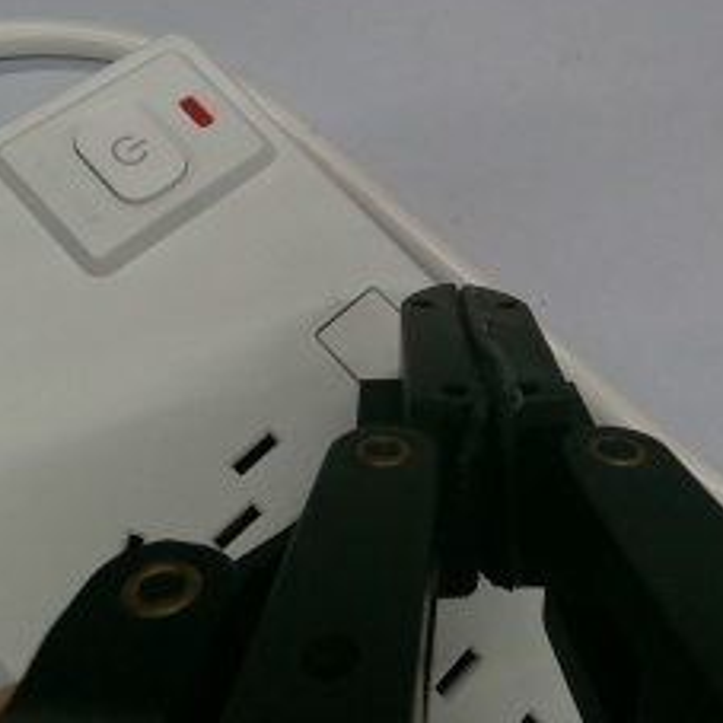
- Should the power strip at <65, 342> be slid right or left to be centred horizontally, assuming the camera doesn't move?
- Right
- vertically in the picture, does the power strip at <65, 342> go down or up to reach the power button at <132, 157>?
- Up
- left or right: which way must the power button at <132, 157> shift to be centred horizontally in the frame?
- Right
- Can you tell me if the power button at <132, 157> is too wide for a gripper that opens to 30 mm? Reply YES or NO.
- NO
